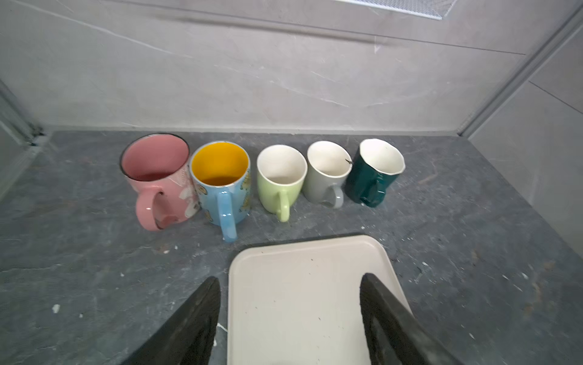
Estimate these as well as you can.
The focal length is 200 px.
Operator: Raising the minimum range of a depth filter until one of the dark green mug at (x=379, y=161) or the handle at (x=223, y=198) is dropped, which goes first?
Robot: the handle
Operator: In the camera image, which way does the gripper travel when it goes straight from the handle at (x=223, y=198) over to the grey mug at (x=329, y=157): right or left?
Robot: right
Operator: Splitting the image with a vertical line between the handle at (x=223, y=198) and the grey mug at (x=329, y=157), is the handle at (x=223, y=198) in the left or right part?
Robot: left
Operator: In an upside-down mirrored copy of this picture, flipped only top to bottom, which half holds the dark green mug at (x=379, y=161): left or right?
Robot: right
